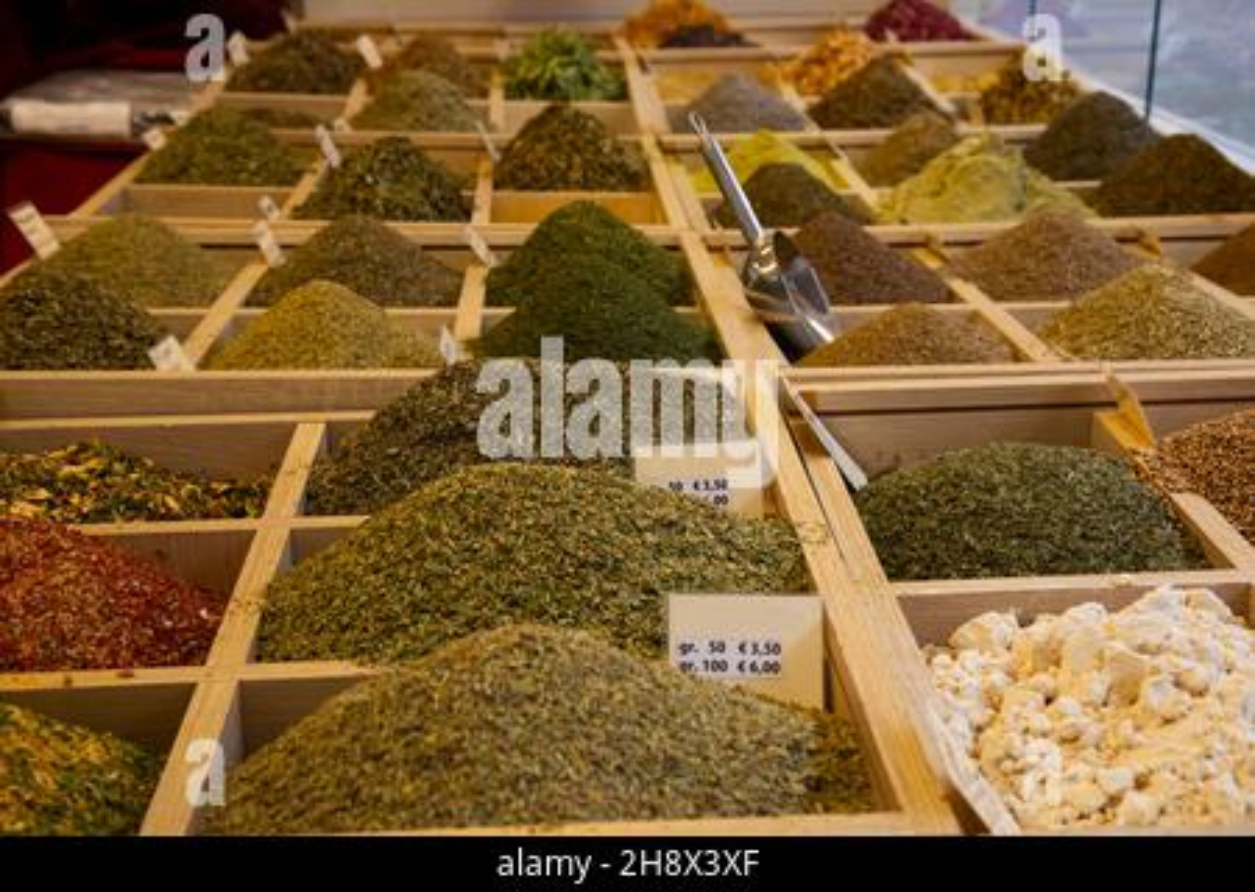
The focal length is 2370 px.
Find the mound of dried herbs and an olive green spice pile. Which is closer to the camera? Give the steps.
Mound of dried herbs: at (517, 564), depth ≈ 134.7 cm
Olive green spice pile: at (539, 748), depth ≈ 116.5 cm
Depths: 116.5 < 134.7
Closer: olive green spice pile
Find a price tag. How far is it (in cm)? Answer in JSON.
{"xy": [751, 642], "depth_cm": 131.4}
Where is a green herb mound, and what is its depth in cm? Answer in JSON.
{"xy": [1019, 517], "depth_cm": 146.5}
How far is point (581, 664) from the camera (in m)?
1.211
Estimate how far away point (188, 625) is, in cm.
138.9
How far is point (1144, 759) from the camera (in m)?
1.224
